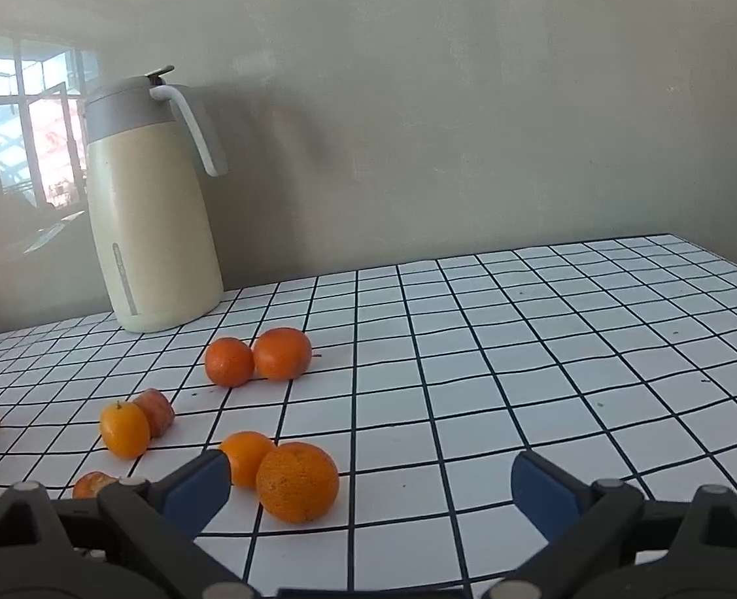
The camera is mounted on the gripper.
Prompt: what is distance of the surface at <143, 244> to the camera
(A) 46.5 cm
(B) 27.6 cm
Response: A

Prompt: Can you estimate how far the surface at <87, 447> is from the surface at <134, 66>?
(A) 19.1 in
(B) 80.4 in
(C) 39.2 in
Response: A

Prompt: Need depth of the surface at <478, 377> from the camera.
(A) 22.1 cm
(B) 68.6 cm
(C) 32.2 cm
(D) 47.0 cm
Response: C

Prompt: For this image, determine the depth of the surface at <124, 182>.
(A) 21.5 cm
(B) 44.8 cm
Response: B

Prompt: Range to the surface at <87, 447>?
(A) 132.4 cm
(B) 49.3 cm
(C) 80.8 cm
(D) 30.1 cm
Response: D

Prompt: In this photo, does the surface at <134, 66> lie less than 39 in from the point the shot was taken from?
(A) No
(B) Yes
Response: B

